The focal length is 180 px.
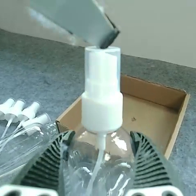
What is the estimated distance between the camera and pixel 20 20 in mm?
594

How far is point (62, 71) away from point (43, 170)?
14.51 inches

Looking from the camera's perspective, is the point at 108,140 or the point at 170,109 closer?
the point at 108,140

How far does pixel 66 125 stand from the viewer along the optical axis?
0.27 m

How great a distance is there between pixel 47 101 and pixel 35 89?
51 millimetres

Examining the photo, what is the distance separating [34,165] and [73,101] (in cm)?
26.6

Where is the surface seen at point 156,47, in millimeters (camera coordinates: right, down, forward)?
(143, -123, 441)

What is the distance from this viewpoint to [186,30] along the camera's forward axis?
390mm

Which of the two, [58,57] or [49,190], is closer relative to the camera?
[49,190]

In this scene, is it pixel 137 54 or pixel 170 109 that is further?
pixel 137 54

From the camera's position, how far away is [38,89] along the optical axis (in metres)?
0.38

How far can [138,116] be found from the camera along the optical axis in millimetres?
311

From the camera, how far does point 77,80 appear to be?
40.3cm

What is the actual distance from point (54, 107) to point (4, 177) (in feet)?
0.45

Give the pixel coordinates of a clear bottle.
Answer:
(112, 153)

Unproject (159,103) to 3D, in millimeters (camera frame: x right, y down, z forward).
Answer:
(111, 10, 328)

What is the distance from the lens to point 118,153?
10.5 cm

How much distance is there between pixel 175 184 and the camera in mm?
76
